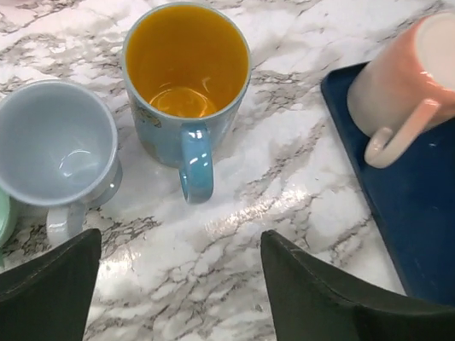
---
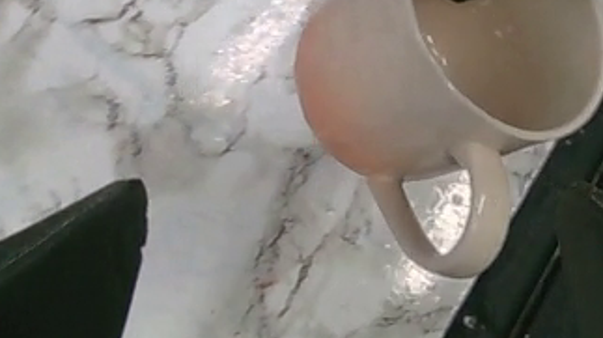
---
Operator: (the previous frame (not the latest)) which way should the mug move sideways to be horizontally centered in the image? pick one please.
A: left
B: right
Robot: A
